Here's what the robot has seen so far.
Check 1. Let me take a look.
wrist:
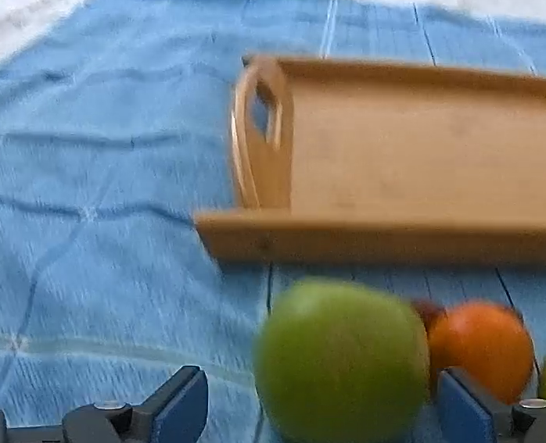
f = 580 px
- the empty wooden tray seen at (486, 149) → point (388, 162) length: 7.5 centimeters
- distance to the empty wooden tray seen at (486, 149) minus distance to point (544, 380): 19.6 centimeters
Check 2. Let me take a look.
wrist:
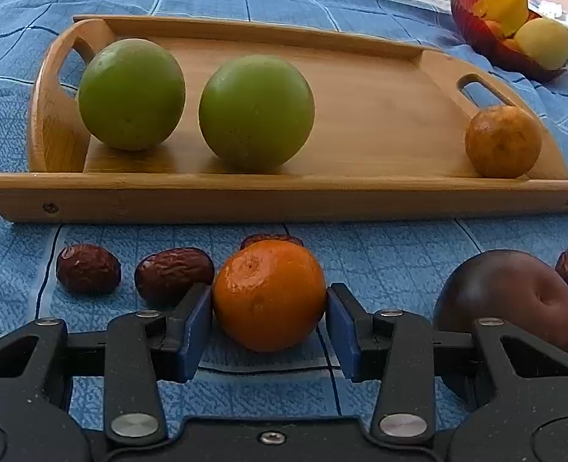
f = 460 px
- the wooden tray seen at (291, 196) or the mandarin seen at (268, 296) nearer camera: the mandarin
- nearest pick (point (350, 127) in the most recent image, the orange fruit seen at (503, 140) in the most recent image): the orange fruit seen at (503, 140) in the most recent image
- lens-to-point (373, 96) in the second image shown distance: 35.0 centimeters
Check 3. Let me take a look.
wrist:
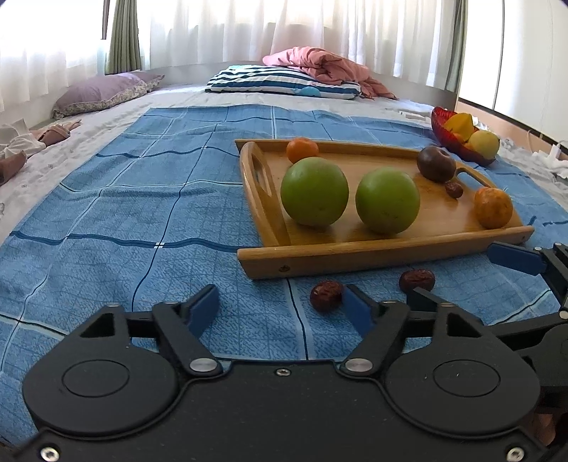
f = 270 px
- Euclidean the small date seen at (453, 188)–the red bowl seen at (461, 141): 32.3 centimeters
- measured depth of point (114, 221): 22.8 centimeters
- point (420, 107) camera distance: 123.6 centimeters
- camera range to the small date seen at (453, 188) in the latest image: 30.8 centimeters
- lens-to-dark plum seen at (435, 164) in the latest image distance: 33.7 centimeters
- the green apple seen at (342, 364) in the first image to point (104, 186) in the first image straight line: 21.7 centimeters
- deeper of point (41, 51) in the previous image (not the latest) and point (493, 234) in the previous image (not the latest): point (41, 51) in the previous image (not the latest)
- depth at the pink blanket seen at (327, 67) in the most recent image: 103.3 centimeters
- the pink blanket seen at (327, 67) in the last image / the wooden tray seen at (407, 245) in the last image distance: 111.0 centimeters
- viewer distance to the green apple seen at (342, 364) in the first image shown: 16.1 centimeters
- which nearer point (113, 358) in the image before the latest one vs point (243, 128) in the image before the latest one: point (113, 358) in the image before the latest one
